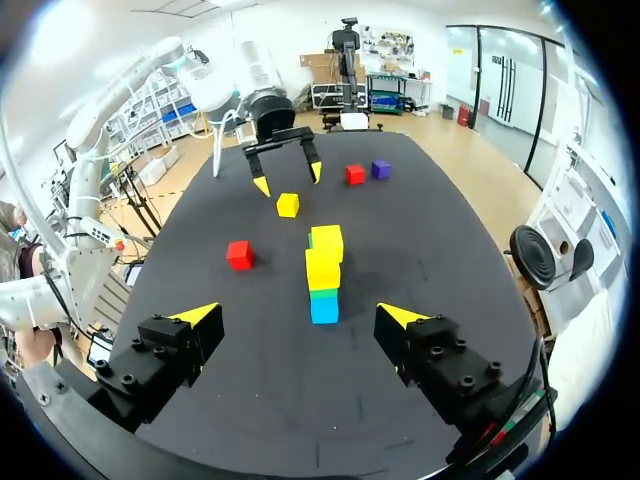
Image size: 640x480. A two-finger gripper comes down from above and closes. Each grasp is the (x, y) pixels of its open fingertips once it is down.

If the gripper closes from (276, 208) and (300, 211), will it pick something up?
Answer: Yes

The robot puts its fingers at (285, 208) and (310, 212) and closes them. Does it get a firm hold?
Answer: No

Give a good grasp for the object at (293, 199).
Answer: [[274, 208], [303, 209]]

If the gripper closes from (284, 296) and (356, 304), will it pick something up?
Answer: No

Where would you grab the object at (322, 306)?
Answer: [[298, 269], [351, 273]]

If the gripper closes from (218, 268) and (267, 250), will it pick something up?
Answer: Yes

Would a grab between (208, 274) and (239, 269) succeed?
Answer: No

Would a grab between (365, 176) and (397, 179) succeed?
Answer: No

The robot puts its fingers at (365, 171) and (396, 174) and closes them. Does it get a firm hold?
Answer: Yes

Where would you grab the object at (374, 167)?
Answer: [[367, 170], [394, 174]]

